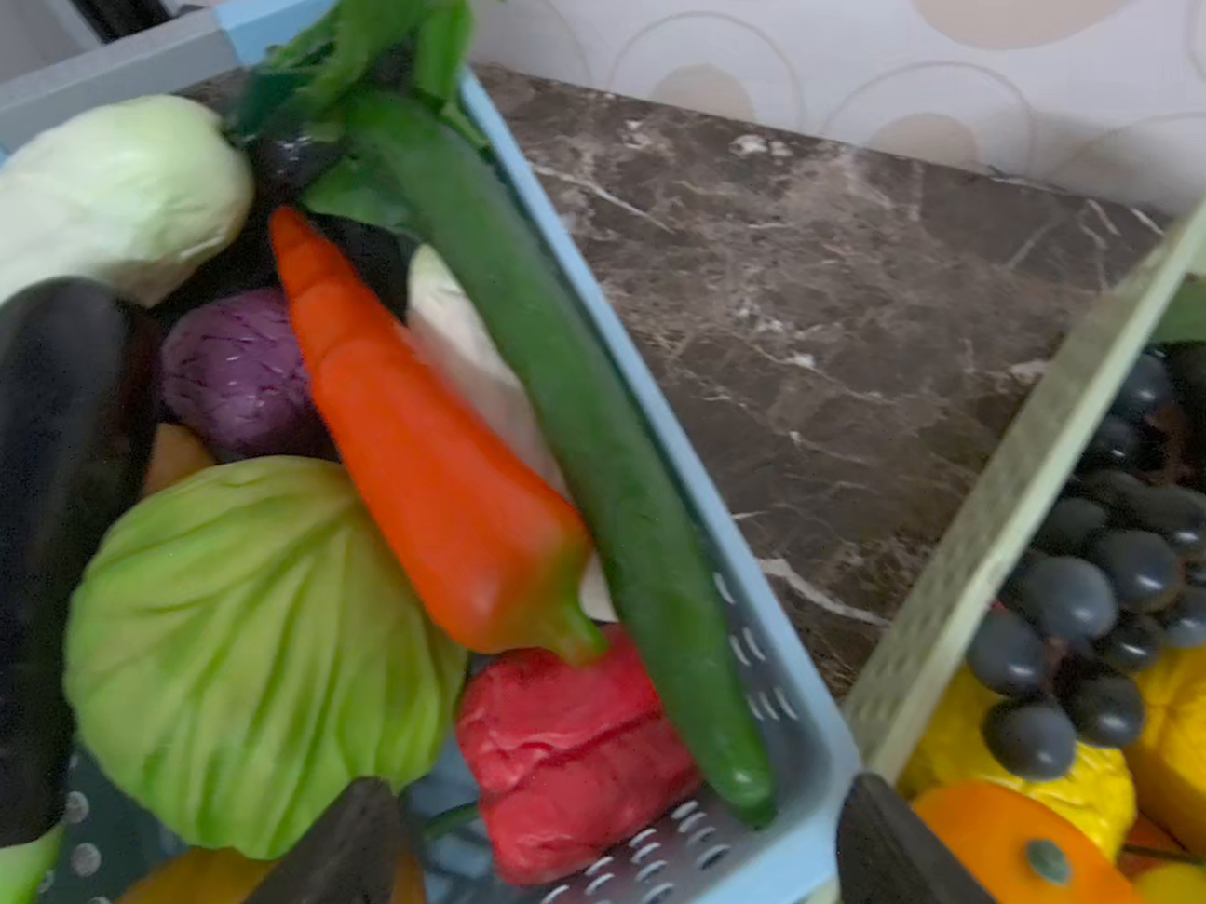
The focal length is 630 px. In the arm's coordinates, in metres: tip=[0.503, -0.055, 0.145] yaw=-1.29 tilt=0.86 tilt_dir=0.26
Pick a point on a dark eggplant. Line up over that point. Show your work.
Dark eggplant: at (8, 559)
Spot straight below the gripper: (600, 786)
Gap right in the image ≈ -0.142 m
Gap up in the image ≈ 0.048 m
Image right, in the arm's axes = (cos(yaw), sin(yaw)) = (cos(-1.29), sin(-1.29)) = (0.277, -0.961)
Image up, in the arm's axes = (-sin(yaw), cos(yaw)) = (0.961, 0.277)
Move = gap right · image right + gap up · image up = -0.142 · (0.277, -0.961) + 0.048 · (0.961, 0.277) = (0.007, 0.150) m
Goal = tip + move = (0.503, -0.055) + (0.007, 0.150) = (0.510, 0.095) m
Distance to move = √(0.007² + 0.150²) = 0.150 m
Already lined up (within 0.02 m)? 0.150 ≥ 0.02, so no
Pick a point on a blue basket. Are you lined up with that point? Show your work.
Blue basket: at (733, 879)
Spot straight below the gripper: (600, 786)
Gap right in the image ≈ 0.028 m
Gap up in the image ≈ -0.015 m
Image right, in the arm's axes = (cos(yaw), sin(yaw)) = (cos(-1.29), sin(-1.29)) = (0.277, -0.961)
Image up, in the arm's axes = (-sin(yaw), cos(yaw)) = (0.961, 0.277)
Move = gap right · image right + gap up · image up = 0.028 · (0.277, -0.961) + (-0.015) · (0.961, 0.277) = (-0.007, -0.031) m
Goal = tip + move = (0.503, -0.055) + (-0.007, -0.031) = (0.496, -0.086) m
Distance to move = √((-0.007)² + (-0.031)²) = 0.032 m
Lined up (within 0.02 m)? 0.032 ≥ 0.02, so no
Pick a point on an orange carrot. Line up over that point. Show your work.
Orange carrot: at (424, 464)
Spot straight below the gripper: (600, 786)
Gap right in the image ≈ -0.044 m
Gap up in the image ≈ 0.069 m
Image right, in the arm's axes = (cos(yaw), sin(yaw)) = (cos(-1.29), sin(-1.29)) = (0.277, -0.961)
Image up, in the arm's axes = (-sin(yaw), cos(yaw)) = (0.961, 0.277)
Move = gap right · image right + gap up · image up = -0.044 · (0.277, -0.961) + 0.069 · (0.961, 0.277) = (0.054, 0.061) m
Goal = tip + move = (0.503, -0.055) + (0.054, 0.061) = (0.557, 0.006) m
Distance to move = √(0.054² + 0.061²) = 0.081 m
Already lined up (within 0.02 m)? 0.081 ≥ 0.02, so no
